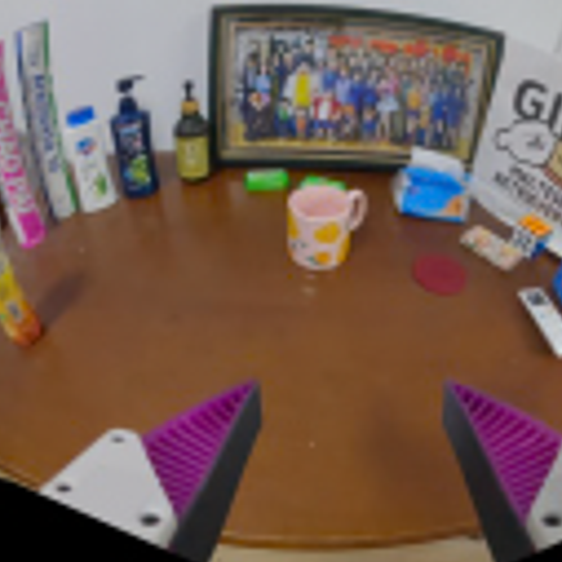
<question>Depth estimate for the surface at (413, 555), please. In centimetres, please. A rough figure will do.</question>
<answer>76 cm</answer>
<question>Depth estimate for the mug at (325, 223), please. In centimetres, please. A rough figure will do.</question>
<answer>53 cm</answer>
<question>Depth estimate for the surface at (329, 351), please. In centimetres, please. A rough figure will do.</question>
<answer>48 cm</answer>
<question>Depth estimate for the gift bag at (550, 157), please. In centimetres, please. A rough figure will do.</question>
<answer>53 cm</answer>
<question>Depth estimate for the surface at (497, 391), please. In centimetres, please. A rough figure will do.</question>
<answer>42 cm</answer>
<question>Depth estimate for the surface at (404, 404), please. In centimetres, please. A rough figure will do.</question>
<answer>42 cm</answer>
